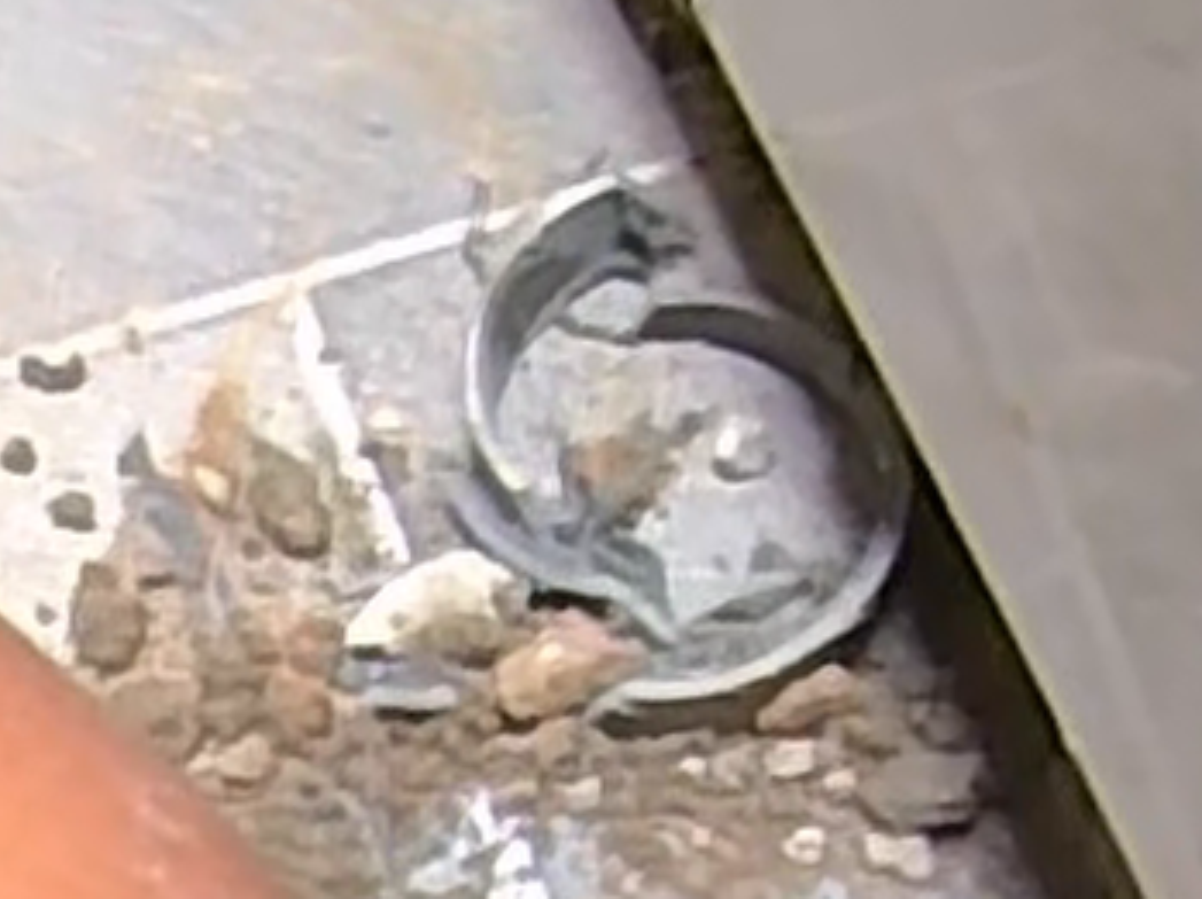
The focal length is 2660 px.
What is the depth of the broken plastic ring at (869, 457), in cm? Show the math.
Endpoints: (524, 232), (840, 641)
True span ≈ 10.4 cm
Span in pixels = √((840 − 524)² + (641 − 232)²) = 517 px
Distance from the camera = focal length × true span / span in pixels = 2660 × 10.4 / 517 = 53.5 cm
